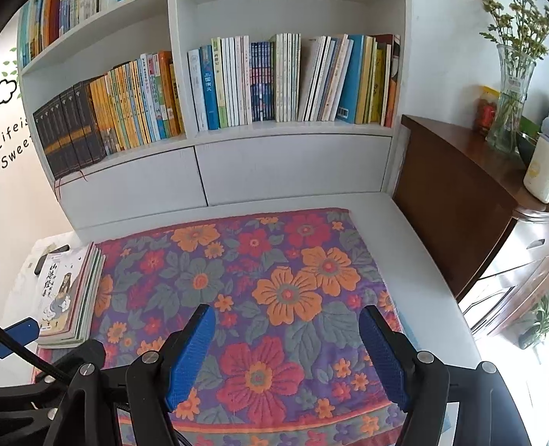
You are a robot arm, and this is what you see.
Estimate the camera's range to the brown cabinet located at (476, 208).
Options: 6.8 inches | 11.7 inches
11.7 inches
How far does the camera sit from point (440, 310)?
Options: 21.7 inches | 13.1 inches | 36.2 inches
13.1 inches
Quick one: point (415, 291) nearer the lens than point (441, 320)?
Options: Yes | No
No
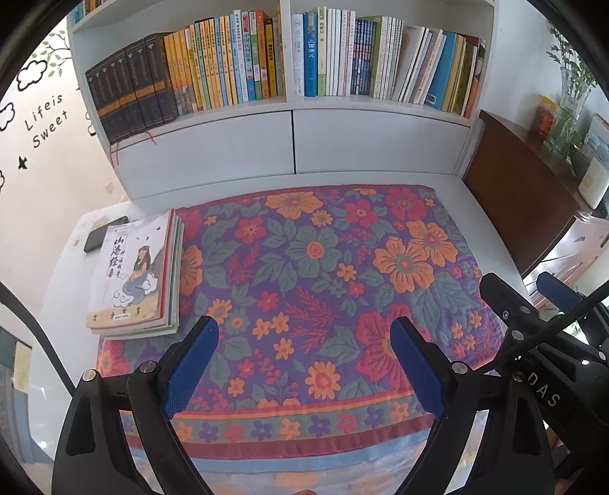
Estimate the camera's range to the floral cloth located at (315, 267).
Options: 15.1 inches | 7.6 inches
15.1 inches
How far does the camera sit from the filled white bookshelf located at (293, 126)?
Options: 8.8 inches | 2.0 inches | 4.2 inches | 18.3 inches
18.3 inches
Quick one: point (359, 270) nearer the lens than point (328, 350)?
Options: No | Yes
No
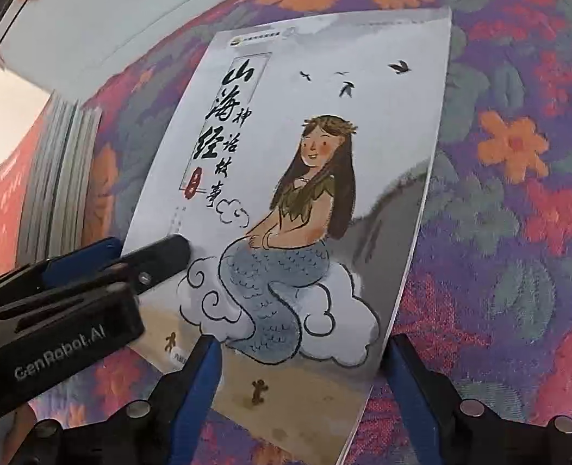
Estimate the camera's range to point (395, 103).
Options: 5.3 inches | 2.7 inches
5.3 inches
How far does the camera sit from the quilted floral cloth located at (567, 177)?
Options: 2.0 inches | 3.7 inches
3.7 inches
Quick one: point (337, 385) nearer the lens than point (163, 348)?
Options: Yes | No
Yes
